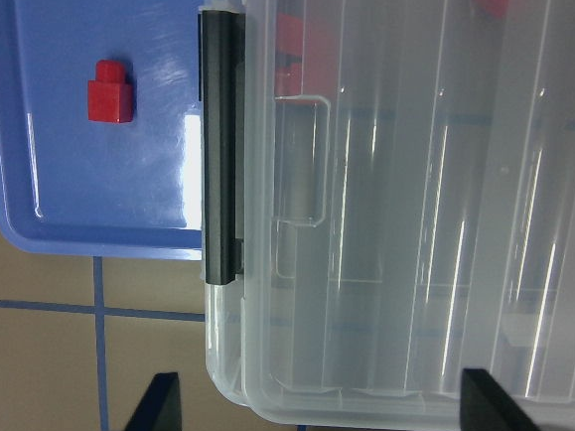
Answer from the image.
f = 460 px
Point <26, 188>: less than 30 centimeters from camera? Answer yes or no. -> No.
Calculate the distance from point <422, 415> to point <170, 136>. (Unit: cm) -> 33.9 centimeters.
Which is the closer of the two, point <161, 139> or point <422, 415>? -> Point <422, 415>.
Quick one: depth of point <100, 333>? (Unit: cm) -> 52.6 centimeters.
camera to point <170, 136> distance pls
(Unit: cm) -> 46.6 centimeters.
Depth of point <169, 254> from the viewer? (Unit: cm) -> 47.3 centimeters.
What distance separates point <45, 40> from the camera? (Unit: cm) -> 44.4 centimeters.
